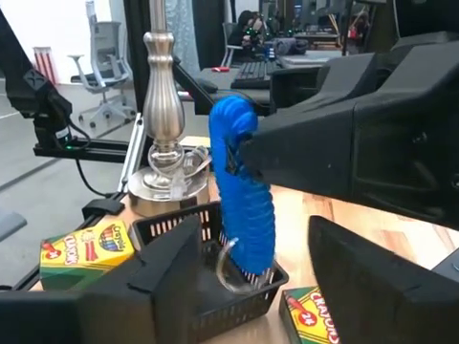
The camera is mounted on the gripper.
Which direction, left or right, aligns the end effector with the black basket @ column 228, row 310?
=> left
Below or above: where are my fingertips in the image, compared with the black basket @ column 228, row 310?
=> above
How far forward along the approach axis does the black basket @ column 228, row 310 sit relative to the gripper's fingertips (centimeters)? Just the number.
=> 11.1
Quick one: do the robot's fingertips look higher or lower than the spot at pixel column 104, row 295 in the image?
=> higher
